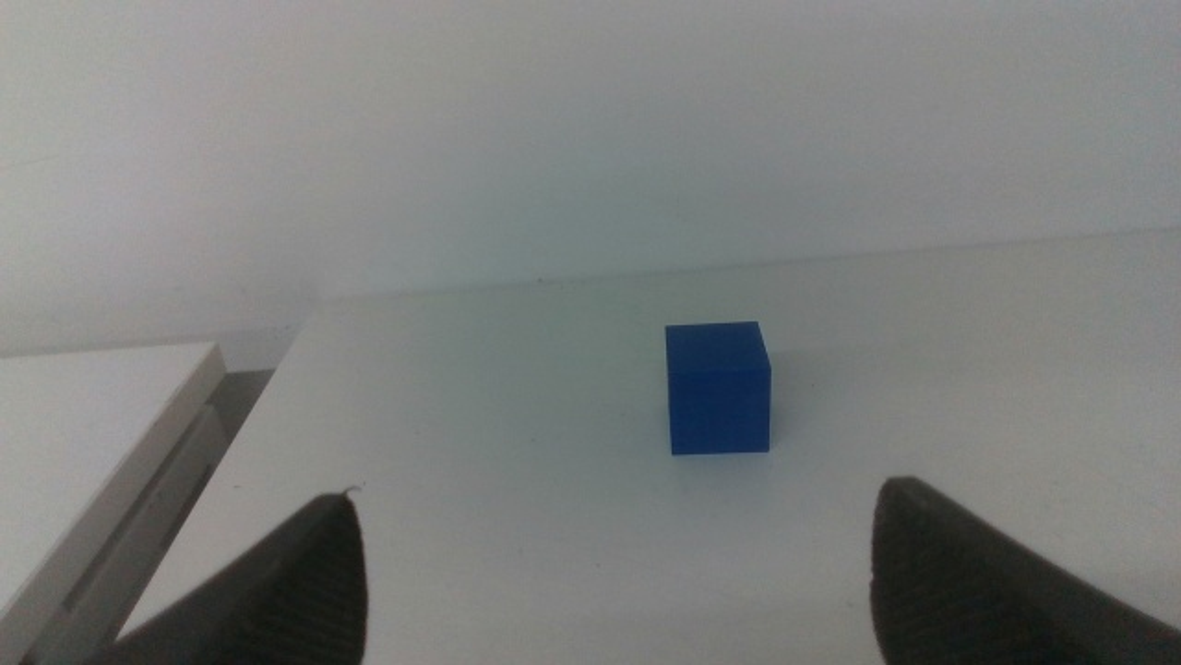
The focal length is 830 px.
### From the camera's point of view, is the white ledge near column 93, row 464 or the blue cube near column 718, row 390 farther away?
the white ledge

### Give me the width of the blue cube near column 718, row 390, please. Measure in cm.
4.9 centimeters

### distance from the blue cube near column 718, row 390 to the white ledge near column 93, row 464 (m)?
0.354 meters

